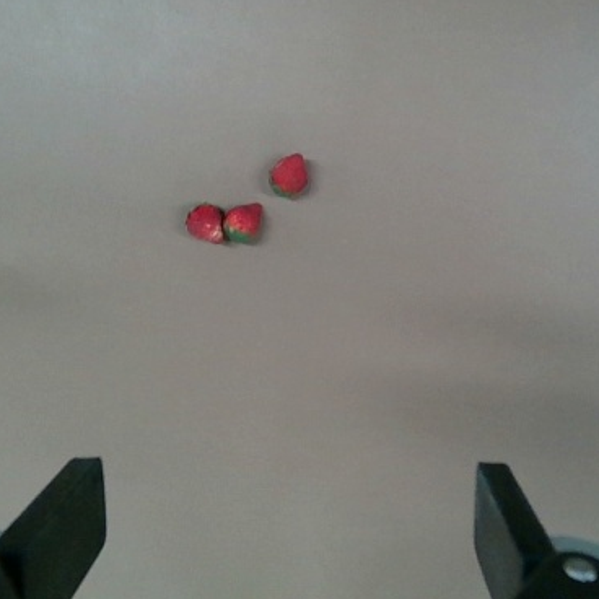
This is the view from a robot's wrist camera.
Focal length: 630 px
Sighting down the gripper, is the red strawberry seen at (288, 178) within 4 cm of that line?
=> No
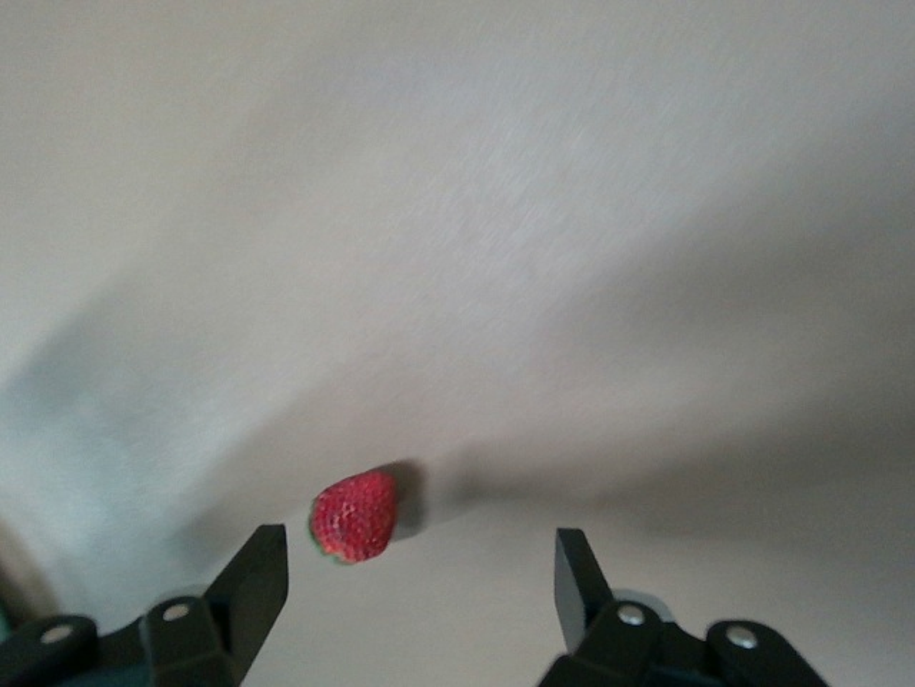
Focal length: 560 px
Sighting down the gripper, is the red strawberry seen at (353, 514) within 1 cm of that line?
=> No
